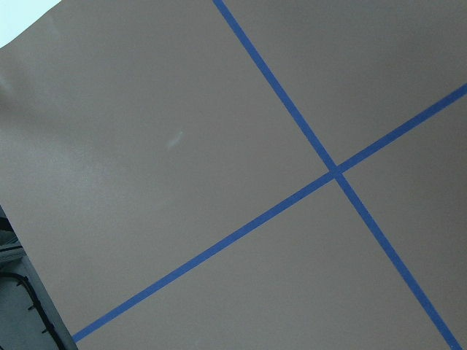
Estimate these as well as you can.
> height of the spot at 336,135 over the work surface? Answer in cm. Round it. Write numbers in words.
Zero centimetres.
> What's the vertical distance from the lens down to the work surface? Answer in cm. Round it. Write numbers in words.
Forty-one centimetres.
